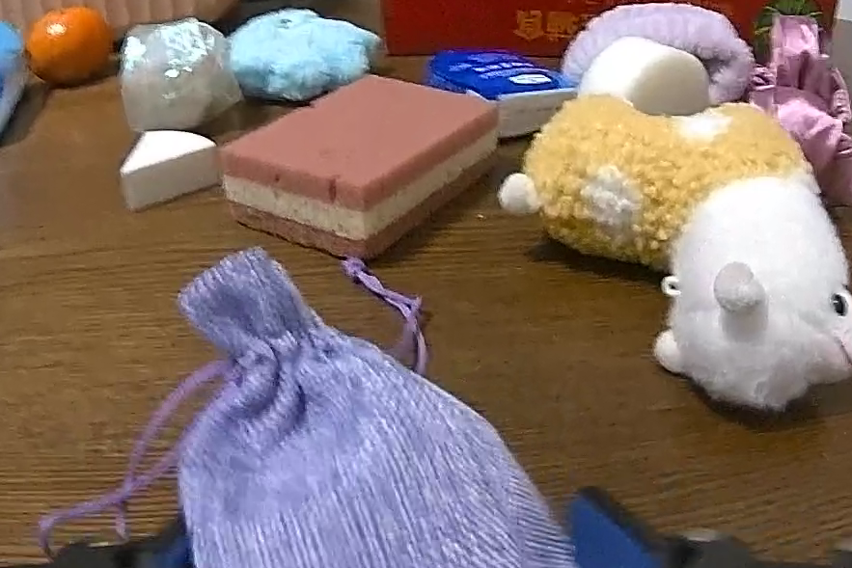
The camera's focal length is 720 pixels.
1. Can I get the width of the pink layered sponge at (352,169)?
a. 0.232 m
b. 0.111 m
b
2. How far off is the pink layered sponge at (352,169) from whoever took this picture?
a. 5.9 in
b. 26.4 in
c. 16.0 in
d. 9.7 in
d
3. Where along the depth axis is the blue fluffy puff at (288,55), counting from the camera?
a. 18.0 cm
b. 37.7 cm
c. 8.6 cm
b
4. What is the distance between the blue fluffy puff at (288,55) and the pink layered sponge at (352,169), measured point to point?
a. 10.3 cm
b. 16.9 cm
b
